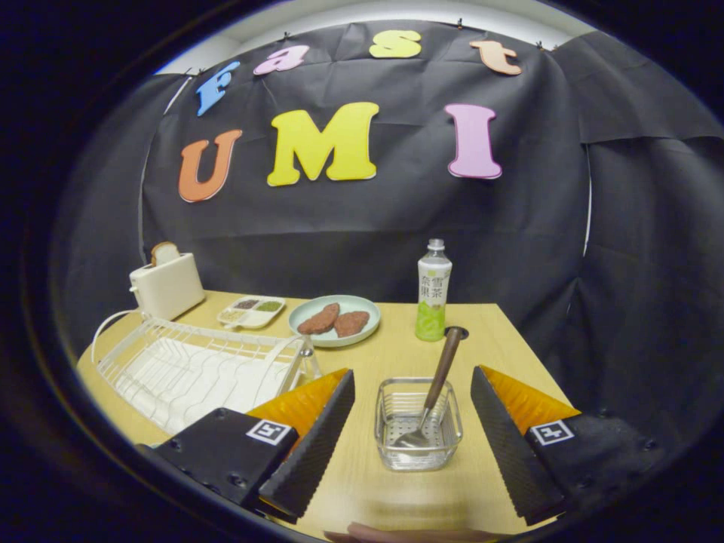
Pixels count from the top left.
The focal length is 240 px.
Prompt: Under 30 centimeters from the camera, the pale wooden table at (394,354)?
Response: No

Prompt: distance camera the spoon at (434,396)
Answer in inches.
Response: 8.0 inches

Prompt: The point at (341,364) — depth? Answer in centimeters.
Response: 39.2 centimeters

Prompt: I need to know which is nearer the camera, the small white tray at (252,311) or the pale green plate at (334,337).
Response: The pale green plate

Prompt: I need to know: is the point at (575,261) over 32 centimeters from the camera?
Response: Yes

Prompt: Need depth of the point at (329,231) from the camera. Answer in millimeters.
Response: 706 millimeters

